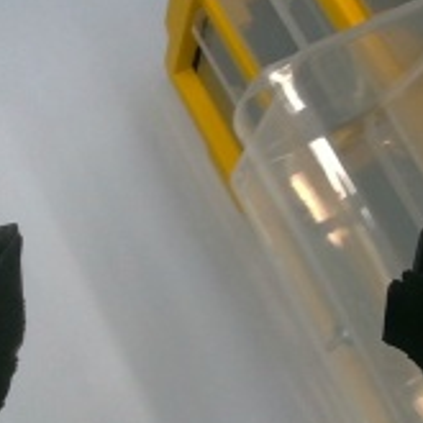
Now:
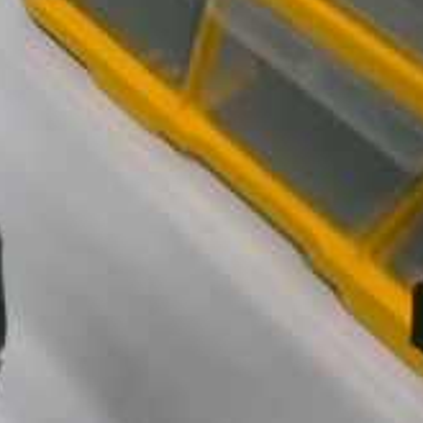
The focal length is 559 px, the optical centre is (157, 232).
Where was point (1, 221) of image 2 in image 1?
[116, 268]
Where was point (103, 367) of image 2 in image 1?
[161, 388]
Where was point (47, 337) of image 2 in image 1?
[131, 359]
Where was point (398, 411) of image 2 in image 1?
out of view
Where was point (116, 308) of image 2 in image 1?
[179, 350]
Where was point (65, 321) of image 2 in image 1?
[144, 351]
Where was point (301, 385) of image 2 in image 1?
out of view
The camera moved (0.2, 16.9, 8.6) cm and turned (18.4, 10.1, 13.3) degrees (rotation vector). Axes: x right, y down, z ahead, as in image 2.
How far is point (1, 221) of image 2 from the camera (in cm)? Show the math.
Same point in image 1: (116, 268)
Lens distortion: small
Corrected for the turn = (116, 268) rotated by (-18.4, -10.1, -13.3) degrees = (40, 484)
Disparity in y = 484 − 221 = 263 px
Pixels from centre = 484 − 232 = 252 px
Depth = (focal length × move down − pixels from centre × move ahead) ÷ disparity = (559 × 16.9 − 252 × 8.6) ÷ 263 = (9447.1 − 2167.2) ÷ 263 = 7279.9 ÷ 263 = 27.7 cm
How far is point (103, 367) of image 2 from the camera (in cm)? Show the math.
Same point in image 1: (161, 388)
Lens distortion: small
Corrected for the turn = (161, 388) rotated by (-18.4, -10.1, -13.3) degrees = (120, 616)
Disparity in y = 616 − 367 = 249 px
Pixels from centre = 616 − 232 = 384 px
Depth = (focal length × move down − pixels from centre × move ahead) ÷ disparity = (559 × 16.9 − 384 × 8.6) ÷ 249 = (9447.1 − 3302.4) ÷ 249 = 6144.7 ÷ 249 = 24.7 cm
